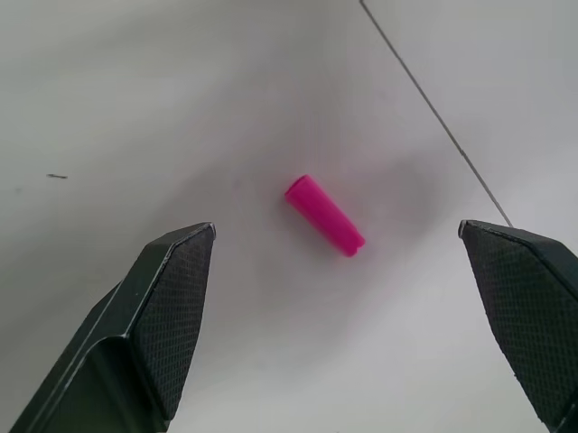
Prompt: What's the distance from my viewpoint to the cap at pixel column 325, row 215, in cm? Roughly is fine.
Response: roughly 13cm

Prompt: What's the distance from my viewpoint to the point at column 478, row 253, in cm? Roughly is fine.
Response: roughly 9cm

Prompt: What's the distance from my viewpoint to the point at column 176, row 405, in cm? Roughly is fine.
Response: roughly 7cm

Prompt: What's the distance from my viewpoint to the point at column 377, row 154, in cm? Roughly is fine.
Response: roughly 15cm

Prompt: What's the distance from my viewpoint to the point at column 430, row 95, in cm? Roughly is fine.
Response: roughly 16cm

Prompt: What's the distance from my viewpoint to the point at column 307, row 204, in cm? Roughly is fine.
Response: roughly 13cm

